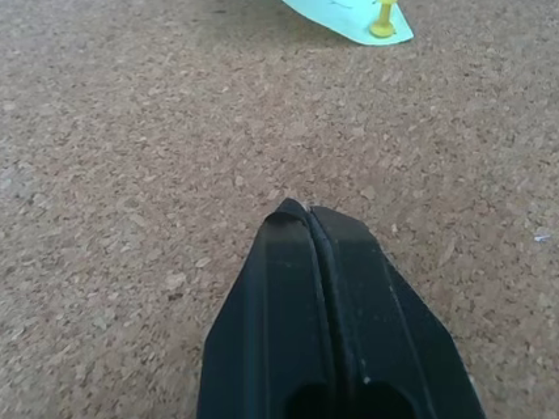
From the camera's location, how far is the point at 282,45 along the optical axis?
0.535 feet

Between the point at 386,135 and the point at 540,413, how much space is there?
0.234 ft

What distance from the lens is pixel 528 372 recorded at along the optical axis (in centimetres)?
9.2

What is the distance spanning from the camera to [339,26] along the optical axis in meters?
0.166

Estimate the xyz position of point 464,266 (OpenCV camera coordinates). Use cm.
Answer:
(3.8, 1.2, 10.7)

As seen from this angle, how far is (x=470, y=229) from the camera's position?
112 mm

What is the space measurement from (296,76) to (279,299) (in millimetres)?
96

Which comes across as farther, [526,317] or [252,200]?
[252,200]

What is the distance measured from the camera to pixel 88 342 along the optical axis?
9.9 centimetres

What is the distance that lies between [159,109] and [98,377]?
77 millimetres

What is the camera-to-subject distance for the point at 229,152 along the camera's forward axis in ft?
0.431

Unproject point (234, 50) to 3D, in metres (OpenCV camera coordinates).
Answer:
(-0.014, -0.051, 0.163)

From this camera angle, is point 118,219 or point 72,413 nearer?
point 72,413

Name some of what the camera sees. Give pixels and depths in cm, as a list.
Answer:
- yellow pushpin (382, 22): 16.6 cm

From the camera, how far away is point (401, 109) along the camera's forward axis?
0.140 meters

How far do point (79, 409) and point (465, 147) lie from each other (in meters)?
0.103

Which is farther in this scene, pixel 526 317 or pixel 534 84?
pixel 534 84

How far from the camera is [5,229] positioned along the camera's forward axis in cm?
11.8
